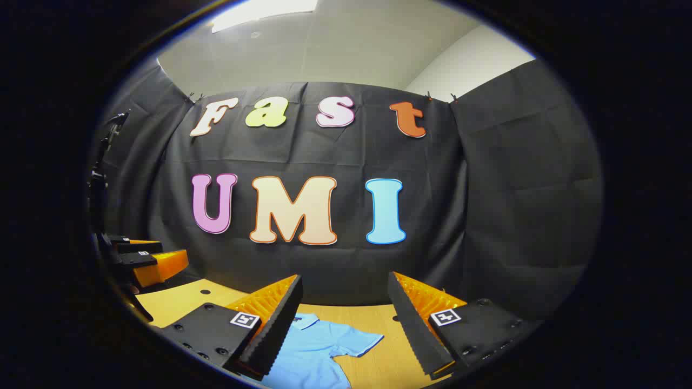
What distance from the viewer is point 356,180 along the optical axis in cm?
74.0

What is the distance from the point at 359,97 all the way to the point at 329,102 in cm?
20.5

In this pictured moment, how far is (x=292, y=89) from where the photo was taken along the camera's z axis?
81.5 centimetres

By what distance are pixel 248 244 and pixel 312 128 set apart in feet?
2.220

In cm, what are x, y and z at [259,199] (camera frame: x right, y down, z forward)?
(-35.6, 0.1, 64.4)

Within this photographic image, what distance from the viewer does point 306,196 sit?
26.93 inches

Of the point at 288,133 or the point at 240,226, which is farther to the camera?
the point at 288,133

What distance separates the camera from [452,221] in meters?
0.750

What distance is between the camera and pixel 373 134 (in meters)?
0.829

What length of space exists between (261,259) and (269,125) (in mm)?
707

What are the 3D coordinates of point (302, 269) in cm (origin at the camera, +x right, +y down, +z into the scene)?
(-17.8, 32.6, 62.8)

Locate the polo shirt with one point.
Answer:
(313, 350)

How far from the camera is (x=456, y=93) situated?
1.038 meters

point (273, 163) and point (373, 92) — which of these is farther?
point (373, 92)

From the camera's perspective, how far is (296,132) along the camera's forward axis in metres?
0.754

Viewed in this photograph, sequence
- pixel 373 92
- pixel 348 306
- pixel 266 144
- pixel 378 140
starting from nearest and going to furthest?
pixel 348 306, pixel 266 144, pixel 378 140, pixel 373 92

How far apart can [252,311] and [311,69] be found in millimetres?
2499

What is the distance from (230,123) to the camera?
653mm

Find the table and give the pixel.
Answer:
(378,356)
